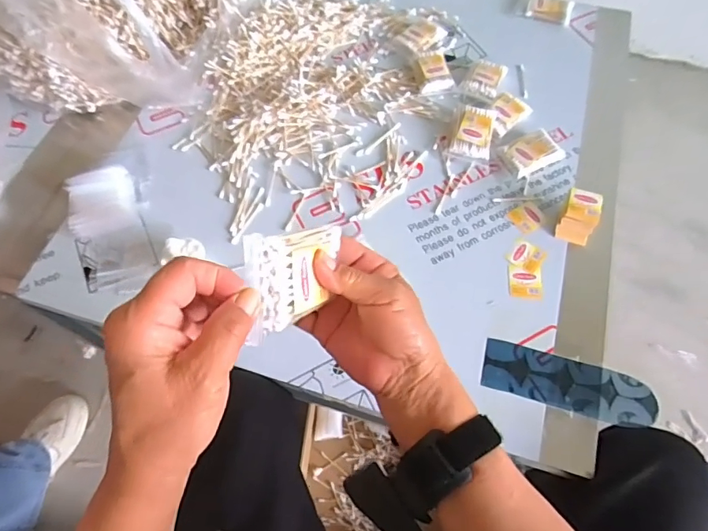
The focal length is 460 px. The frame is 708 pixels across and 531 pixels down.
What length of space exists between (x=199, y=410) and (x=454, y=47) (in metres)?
0.74

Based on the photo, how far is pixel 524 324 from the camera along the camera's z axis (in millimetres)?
564

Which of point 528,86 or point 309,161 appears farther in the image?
point 528,86

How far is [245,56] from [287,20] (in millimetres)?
105

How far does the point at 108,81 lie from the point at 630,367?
1183 mm

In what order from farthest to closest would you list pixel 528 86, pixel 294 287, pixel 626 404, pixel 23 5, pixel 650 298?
1. pixel 650 298
2. pixel 528 86
3. pixel 23 5
4. pixel 626 404
5. pixel 294 287

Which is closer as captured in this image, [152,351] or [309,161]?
[152,351]

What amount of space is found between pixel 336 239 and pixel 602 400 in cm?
39.2

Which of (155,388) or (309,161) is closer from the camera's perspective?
(155,388)

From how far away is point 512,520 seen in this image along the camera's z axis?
0.27 meters

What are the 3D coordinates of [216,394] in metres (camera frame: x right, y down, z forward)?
(-0.068, 0.063, 0.229)

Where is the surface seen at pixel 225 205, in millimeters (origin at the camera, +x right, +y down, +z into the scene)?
(-181, -85, 652)

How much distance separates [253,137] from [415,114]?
246mm

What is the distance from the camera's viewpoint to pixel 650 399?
0.52m

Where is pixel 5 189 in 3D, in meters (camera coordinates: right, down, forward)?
(-0.487, -0.106, 0.649)

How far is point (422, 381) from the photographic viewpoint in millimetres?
304

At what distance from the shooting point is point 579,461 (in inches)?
19.16

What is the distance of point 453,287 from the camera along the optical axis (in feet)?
1.93

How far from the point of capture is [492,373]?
1.770 ft

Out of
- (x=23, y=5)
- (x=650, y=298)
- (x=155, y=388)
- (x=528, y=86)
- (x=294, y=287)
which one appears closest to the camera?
(x=155, y=388)

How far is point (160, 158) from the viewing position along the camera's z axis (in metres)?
0.69

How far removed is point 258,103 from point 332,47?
181 millimetres

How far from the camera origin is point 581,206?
1.943ft
